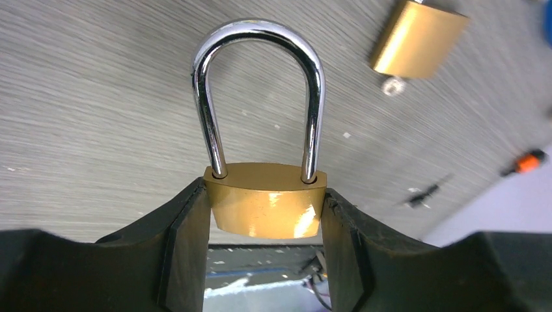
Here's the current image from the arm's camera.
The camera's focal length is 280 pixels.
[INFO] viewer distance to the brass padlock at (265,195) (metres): 0.122
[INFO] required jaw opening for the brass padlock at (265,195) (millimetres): 49
